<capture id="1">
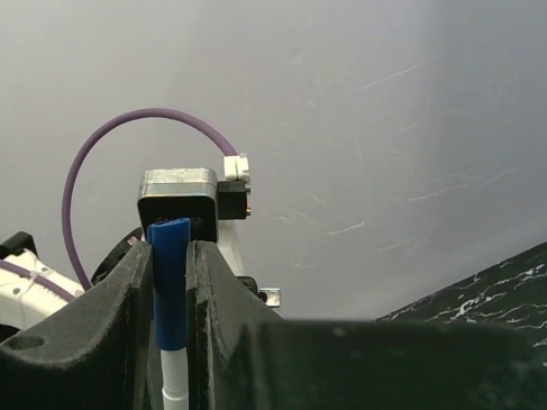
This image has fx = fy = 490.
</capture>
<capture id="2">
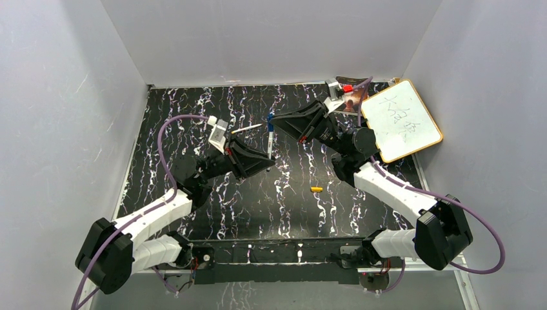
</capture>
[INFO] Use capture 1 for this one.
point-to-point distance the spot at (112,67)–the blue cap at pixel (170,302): 615 millimeters
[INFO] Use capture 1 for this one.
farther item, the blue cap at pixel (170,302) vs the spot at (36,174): the spot at (36,174)
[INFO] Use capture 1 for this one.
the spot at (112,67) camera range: 678 millimeters
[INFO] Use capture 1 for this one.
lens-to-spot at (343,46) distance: 703 millimeters
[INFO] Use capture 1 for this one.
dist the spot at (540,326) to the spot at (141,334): 654 millimeters
